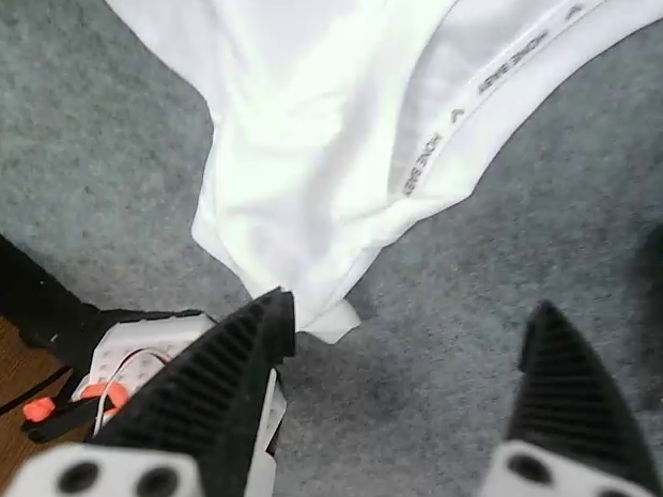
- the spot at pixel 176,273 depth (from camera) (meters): 0.226
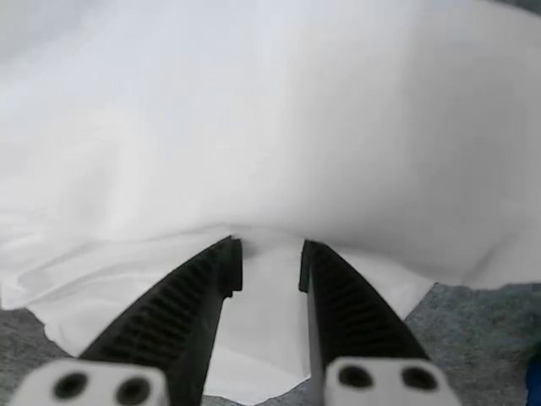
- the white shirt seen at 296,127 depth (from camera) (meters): 0.113
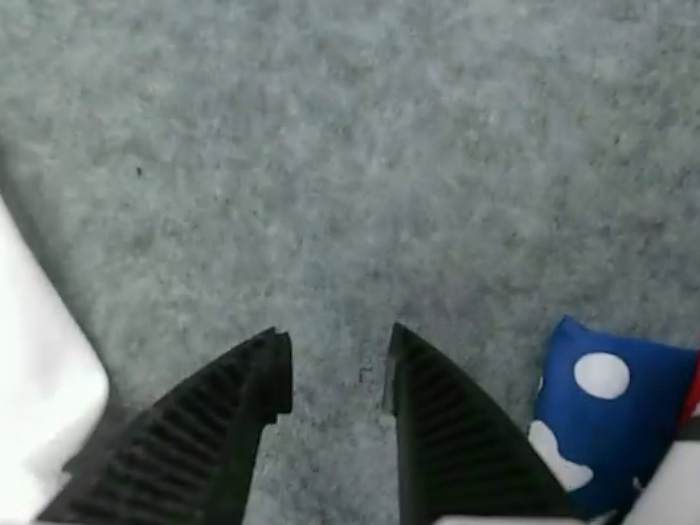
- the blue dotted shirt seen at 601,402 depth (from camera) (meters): 0.135
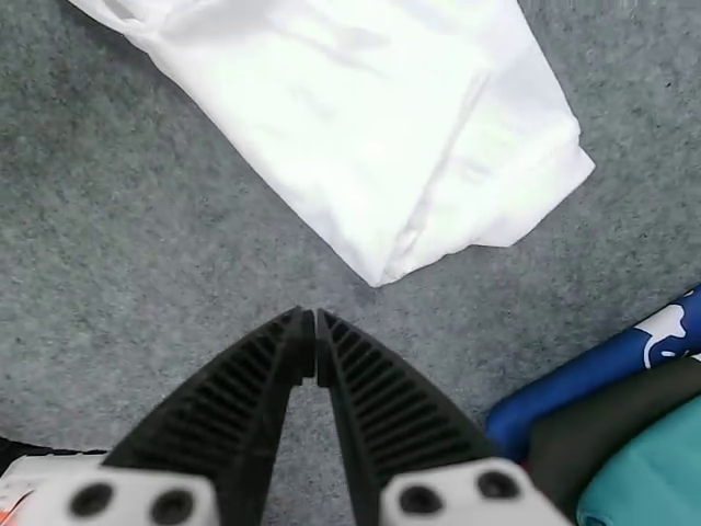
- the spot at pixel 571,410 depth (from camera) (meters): 0.239
